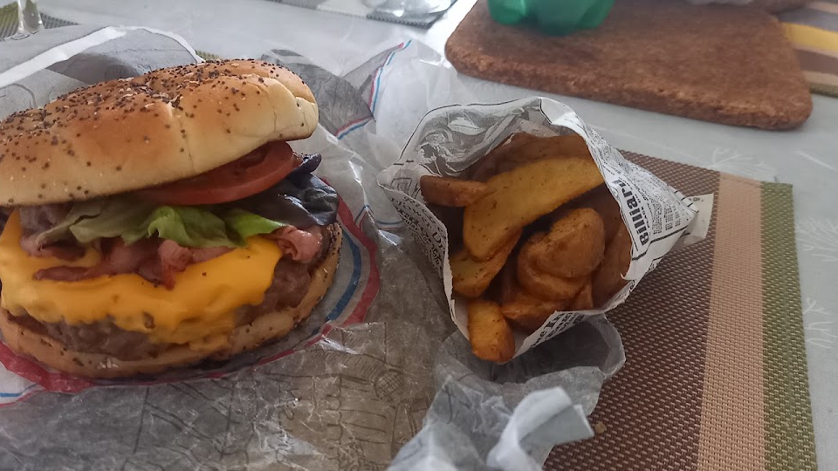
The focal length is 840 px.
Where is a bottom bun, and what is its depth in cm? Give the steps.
Pixel: (175, 352)
Endpoints: (18, 352), (323, 296)
Span in pixels = √((323 − 18)² + (352 − 296)²) = 310 px
Actual span ≈ 10.7 cm
Depth = focal length × actual span / span in pixels = 840 × 10.7 / 310 = 29.0 cm
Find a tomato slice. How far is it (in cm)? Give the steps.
Pixel: (230, 178)
Endpoints: (141, 197), (301, 159)
Span in pixels = √((301 − 141)² + (197 − 159)²) = 164 px
Actual span ≈ 5.8 cm
Depth = focal length × actual span / span in pixels = 840 × 5.8 / 164 = 29.7 cm
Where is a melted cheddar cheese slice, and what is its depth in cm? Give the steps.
Pixel: (135, 294)
Endpoints: (3, 286), (261, 296)
Span in pixels = √((261 − 3)² + (296 − 286)²) = 258 px
Actual span ≈ 8.4 cm
Depth = focal length × actual span / span in pixels = 840 × 8.4 / 258 = 27.3 cm
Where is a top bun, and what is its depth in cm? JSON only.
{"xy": [147, 130], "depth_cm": 28.2}
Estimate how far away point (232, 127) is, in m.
0.29
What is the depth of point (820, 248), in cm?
36.3
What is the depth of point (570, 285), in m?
0.29
